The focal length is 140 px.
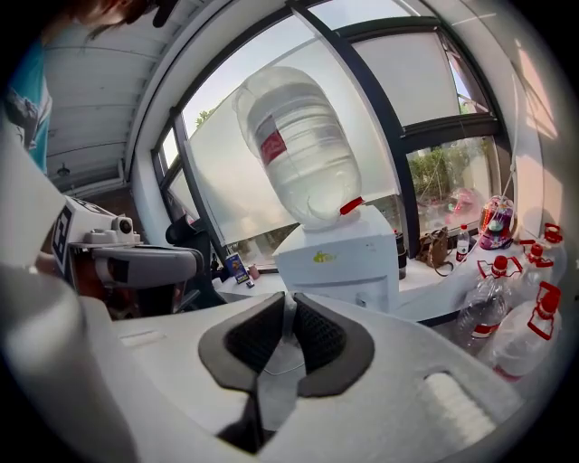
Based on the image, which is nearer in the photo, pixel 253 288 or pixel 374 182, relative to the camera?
pixel 374 182

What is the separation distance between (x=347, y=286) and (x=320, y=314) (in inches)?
10.83

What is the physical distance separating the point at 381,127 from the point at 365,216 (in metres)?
0.567

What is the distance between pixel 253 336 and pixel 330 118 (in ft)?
1.269

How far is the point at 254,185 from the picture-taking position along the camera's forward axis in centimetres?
103.4

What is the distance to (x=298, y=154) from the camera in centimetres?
27.1

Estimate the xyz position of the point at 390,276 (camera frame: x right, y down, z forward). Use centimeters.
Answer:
(21.4, 10.2, 24.6)

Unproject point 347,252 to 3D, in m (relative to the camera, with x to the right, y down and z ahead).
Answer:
(0.117, 0.049, 0.263)

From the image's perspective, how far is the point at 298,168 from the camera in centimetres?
28.4

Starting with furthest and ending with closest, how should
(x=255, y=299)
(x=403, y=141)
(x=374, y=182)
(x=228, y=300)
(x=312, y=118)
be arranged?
(x=228, y=300) > (x=374, y=182) > (x=403, y=141) > (x=312, y=118) > (x=255, y=299)

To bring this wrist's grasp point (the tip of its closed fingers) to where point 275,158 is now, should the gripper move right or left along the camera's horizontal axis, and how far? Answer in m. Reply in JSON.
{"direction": "left", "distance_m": 0.027}

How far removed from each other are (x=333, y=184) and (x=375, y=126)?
0.660 metres

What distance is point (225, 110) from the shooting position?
88.5 cm

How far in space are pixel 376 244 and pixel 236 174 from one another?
3.731 ft

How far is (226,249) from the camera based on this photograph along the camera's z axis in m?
1.425

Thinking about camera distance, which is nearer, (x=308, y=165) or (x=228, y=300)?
(x=308, y=165)

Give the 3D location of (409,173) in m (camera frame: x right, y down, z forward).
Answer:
(0.598, -0.278, 0.530)

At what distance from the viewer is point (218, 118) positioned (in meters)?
0.932

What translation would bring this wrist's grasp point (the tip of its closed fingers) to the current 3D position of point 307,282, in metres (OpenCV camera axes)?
(0.052, 0.087, 0.234)

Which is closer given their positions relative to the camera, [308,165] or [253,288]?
[308,165]

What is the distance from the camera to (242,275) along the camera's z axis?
122.0 cm

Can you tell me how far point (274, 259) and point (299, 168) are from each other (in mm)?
232

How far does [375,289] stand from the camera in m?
0.272

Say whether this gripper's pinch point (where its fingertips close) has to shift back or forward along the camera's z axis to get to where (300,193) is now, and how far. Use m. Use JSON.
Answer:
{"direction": "forward", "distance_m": 0.198}

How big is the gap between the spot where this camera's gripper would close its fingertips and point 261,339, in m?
0.042

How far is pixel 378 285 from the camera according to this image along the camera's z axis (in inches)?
10.46

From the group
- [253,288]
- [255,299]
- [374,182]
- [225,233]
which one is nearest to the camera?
[255,299]
